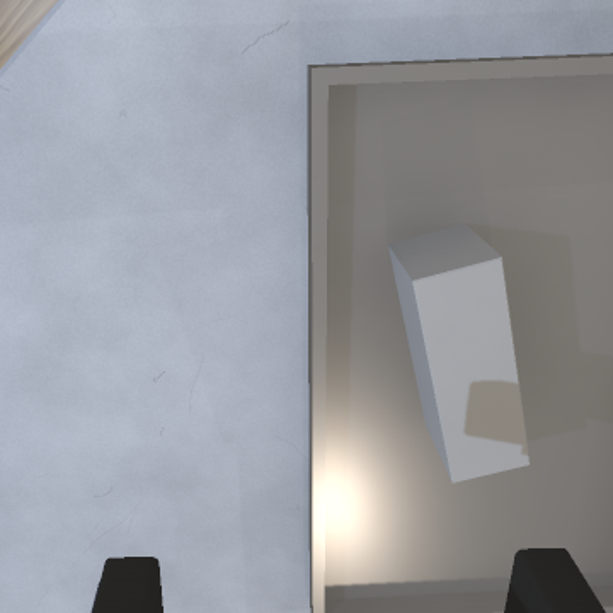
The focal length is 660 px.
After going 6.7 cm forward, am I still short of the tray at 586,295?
Yes
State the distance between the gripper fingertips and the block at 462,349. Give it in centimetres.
11.0
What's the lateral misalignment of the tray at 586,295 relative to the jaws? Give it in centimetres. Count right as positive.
11.2
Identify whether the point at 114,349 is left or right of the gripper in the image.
left
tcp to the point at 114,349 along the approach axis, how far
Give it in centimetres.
13.6
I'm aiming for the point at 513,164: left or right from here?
right
